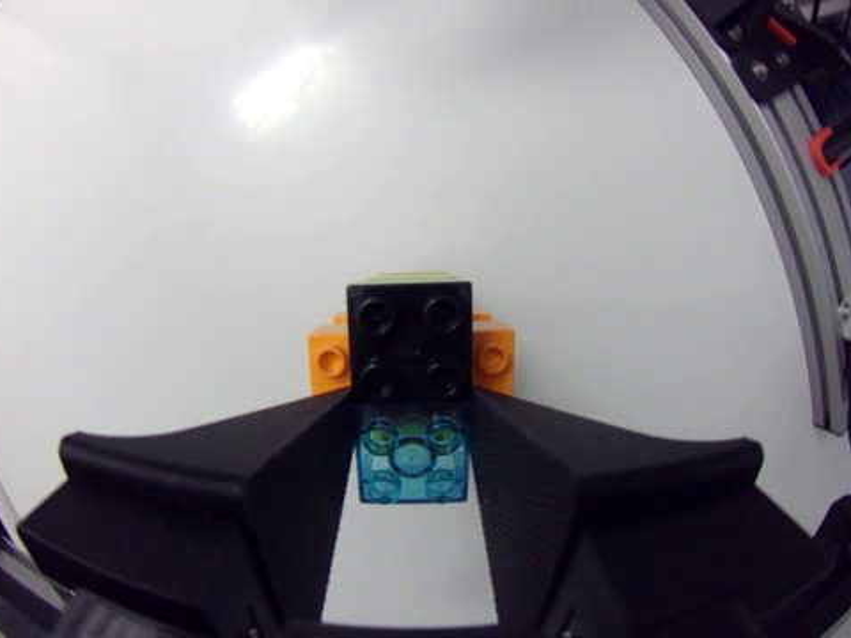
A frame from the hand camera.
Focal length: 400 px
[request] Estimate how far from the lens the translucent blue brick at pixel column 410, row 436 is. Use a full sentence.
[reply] From the lens, the translucent blue brick at pixel column 410, row 436 is about 105 millimeters away.
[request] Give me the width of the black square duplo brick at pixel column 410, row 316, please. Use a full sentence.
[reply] The estimated width of the black square duplo brick at pixel column 410, row 316 is 32 millimeters.
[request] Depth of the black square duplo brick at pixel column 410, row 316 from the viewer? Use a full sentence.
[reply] In this image, the depth of the black square duplo brick at pixel column 410, row 316 is roughly 105 millimeters.
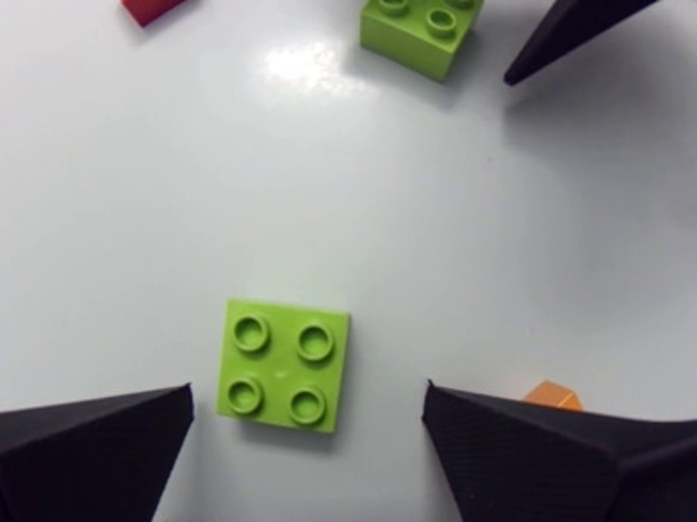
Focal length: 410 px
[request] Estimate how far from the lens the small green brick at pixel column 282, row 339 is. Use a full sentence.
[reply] From the lens, the small green brick at pixel column 282, row 339 is about 100 millimeters away.
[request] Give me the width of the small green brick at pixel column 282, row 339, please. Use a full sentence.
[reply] The estimated width of the small green brick at pixel column 282, row 339 is 31 millimeters.
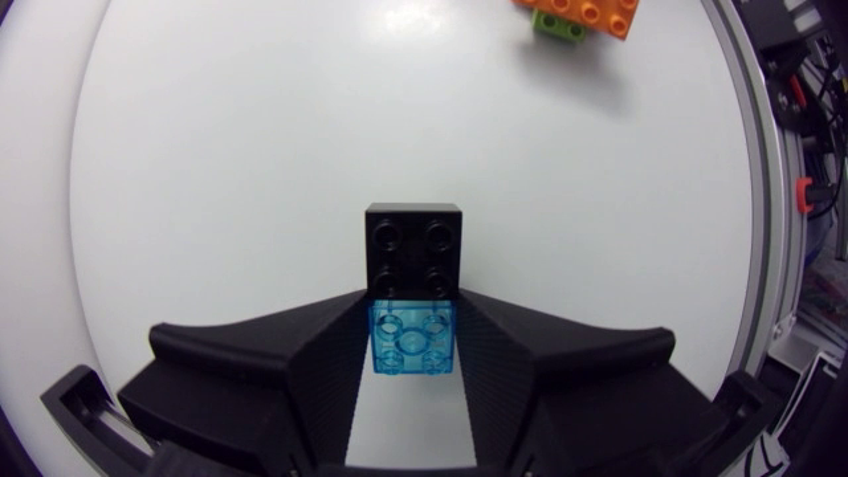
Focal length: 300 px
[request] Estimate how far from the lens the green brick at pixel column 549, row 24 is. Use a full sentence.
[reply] From the lens, the green brick at pixel column 549, row 24 is about 126 millimeters away.
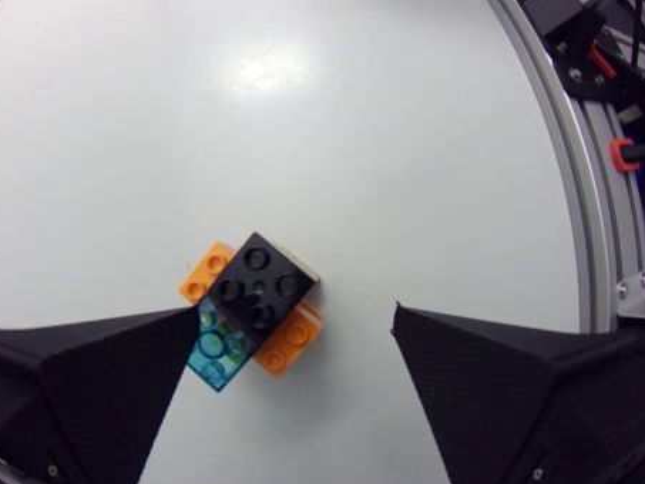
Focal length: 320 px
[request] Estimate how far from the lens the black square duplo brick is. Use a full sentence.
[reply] From the lens, the black square duplo brick is about 126 millimeters away.
